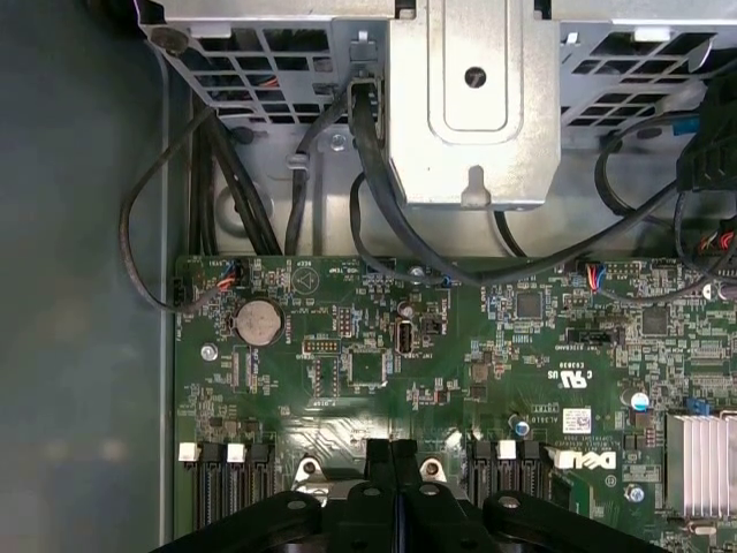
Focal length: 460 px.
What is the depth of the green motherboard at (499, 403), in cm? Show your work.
Real span ≈ 25.0 cm
Opposite edges: (175, 393), (728, 411)
Span in the image = sqrt((728 - 175)^2 + (411 - 393)^2) = 553 px
Depth = focal length * real span / span in the image = 460 * 25.0 / 553 = 20.8 cm
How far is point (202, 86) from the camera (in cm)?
17.4
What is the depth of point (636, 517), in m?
0.207
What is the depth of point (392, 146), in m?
0.127
